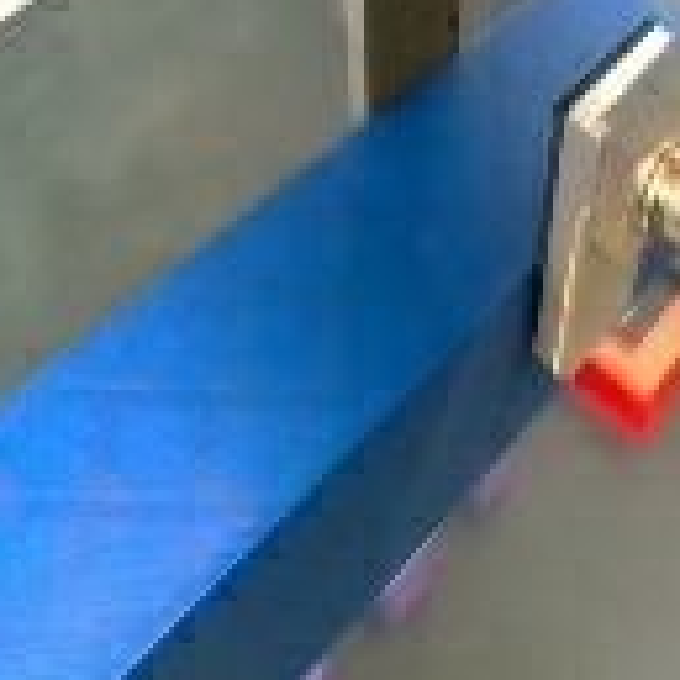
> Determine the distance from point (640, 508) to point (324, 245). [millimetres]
354 mm
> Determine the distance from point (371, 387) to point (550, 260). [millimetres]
34 mm
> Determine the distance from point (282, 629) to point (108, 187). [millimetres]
363 mm
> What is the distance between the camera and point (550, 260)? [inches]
5 in
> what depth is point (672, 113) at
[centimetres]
12 cm
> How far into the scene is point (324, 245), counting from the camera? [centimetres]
14 cm
